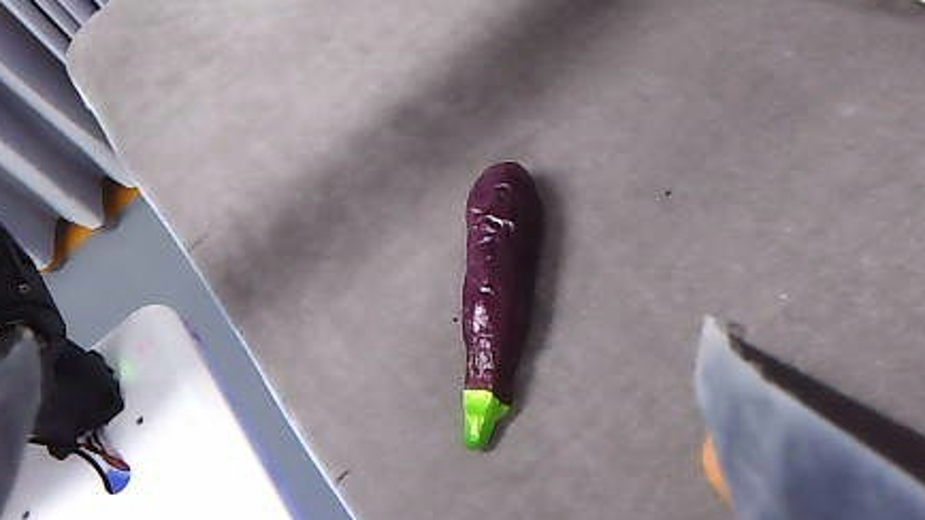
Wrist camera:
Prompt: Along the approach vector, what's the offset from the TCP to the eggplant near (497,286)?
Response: 14.4 in

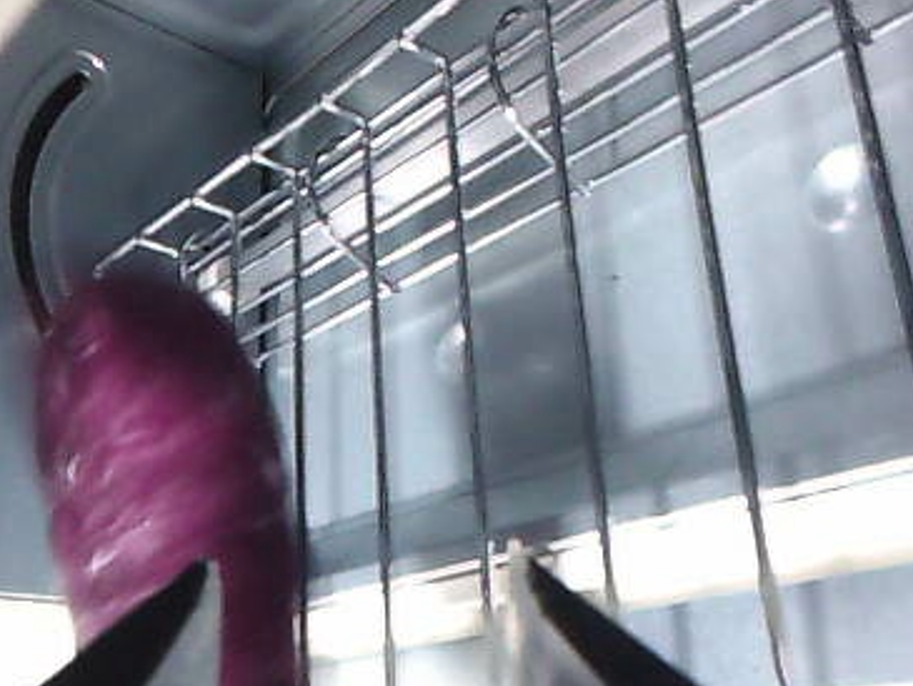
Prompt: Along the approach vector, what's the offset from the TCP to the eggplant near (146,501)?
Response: 2.9 in

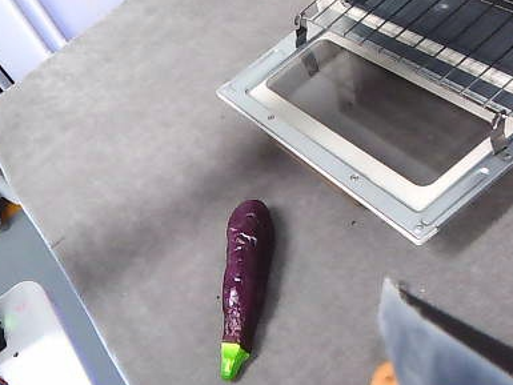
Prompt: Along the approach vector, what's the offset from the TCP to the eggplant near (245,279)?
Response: 14.1 in

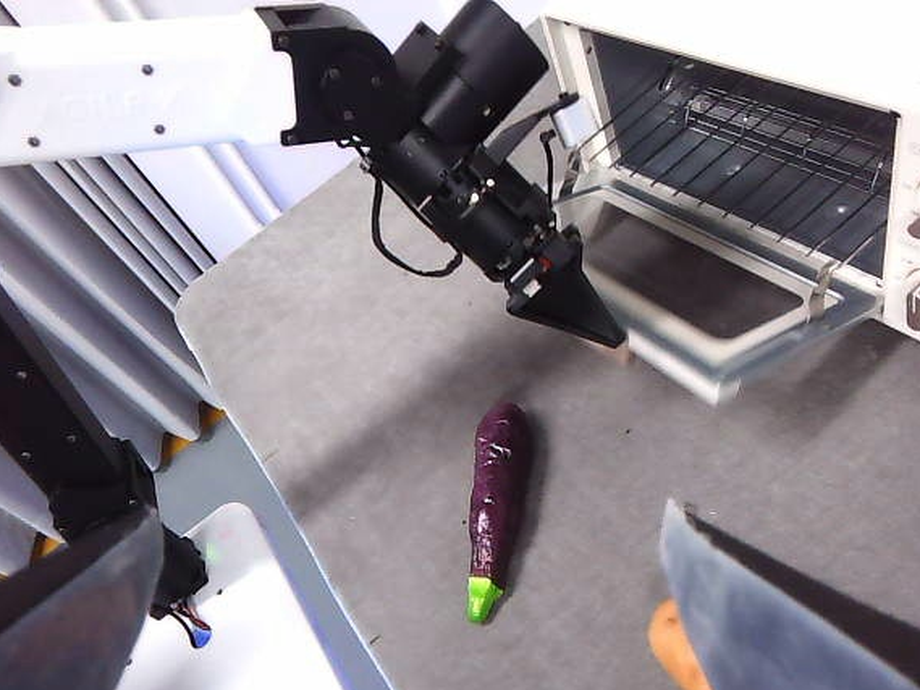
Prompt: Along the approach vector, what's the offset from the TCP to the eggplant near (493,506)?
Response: 14.0 in

